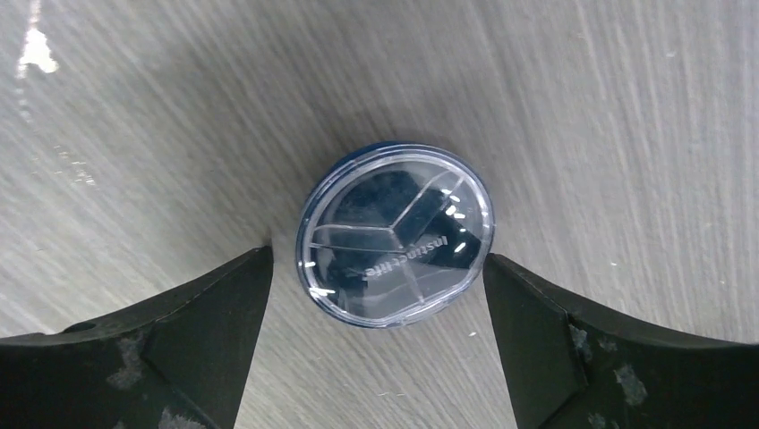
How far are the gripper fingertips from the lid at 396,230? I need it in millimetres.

16 mm.

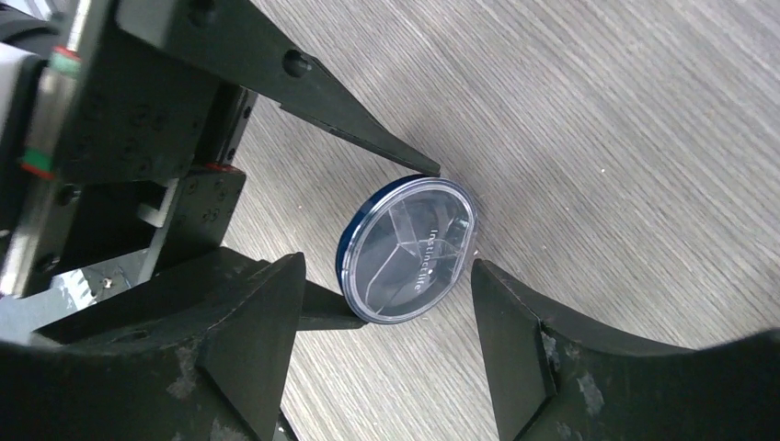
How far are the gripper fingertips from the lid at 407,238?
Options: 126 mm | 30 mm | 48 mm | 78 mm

30 mm

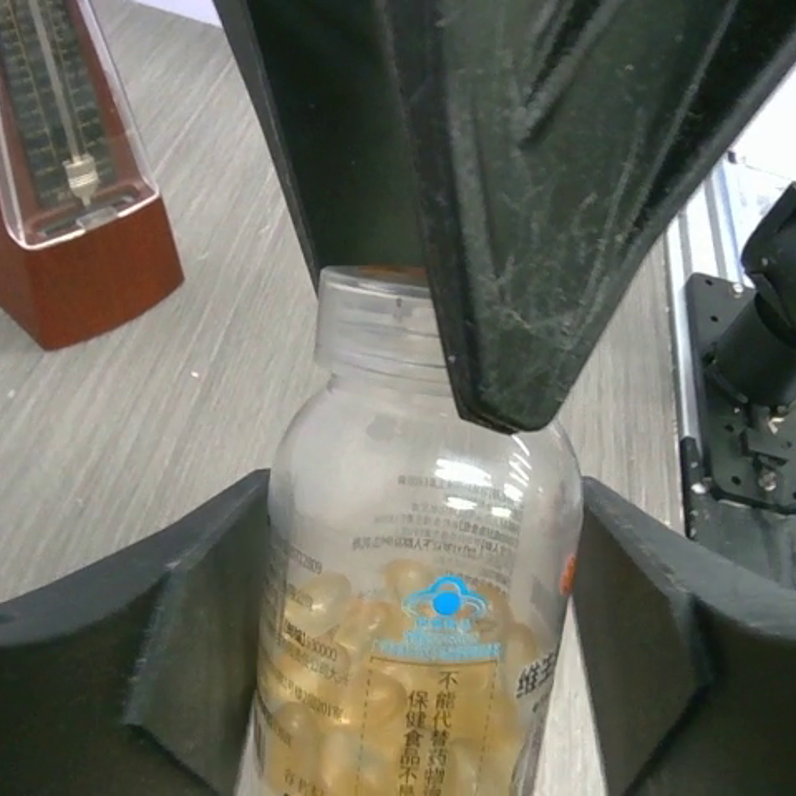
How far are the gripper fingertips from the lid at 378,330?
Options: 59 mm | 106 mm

59 mm

